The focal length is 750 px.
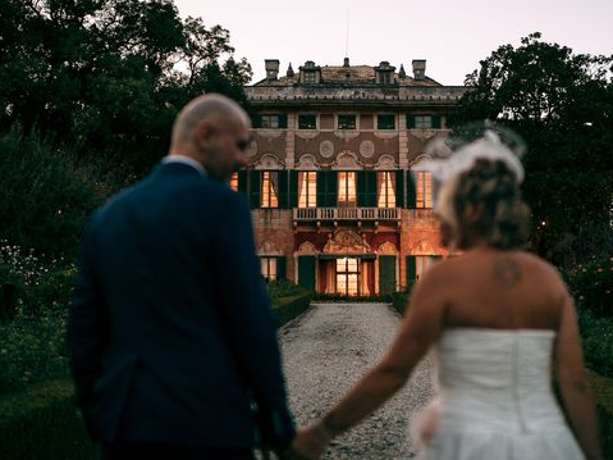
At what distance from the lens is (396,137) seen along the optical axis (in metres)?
30.1

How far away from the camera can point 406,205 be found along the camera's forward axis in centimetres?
2935

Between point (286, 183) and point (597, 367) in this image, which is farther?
point (286, 183)

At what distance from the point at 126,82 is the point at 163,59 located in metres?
3.83

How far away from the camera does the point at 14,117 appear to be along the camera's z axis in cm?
2398

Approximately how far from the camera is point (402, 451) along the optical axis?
18.1 feet

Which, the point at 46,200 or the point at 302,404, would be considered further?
the point at 46,200

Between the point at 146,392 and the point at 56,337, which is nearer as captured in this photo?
the point at 146,392

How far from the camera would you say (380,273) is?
96.5 ft

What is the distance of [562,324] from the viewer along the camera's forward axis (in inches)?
72.8

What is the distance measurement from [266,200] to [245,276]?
28.2 metres

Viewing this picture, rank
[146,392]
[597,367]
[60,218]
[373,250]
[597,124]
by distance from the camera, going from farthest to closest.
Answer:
[373,250]
[597,124]
[60,218]
[597,367]
[146,392]

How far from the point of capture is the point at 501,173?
6.18 ft

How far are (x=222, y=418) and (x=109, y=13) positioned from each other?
25.4m

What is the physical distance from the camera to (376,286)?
29.5 meters

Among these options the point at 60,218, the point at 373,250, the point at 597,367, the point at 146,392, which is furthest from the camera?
the point at 373,250

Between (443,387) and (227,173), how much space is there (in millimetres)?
790

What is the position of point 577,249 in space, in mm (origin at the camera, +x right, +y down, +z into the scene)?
(7112, 503, 19372)

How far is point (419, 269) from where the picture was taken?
1160 inches

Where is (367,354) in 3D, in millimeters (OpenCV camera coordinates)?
(933, 1882, 11329)

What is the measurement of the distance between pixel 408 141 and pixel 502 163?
28502 millimetres

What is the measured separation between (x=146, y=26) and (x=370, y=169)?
10.1m

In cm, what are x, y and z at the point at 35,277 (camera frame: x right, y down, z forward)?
(-525, 92, 1468)
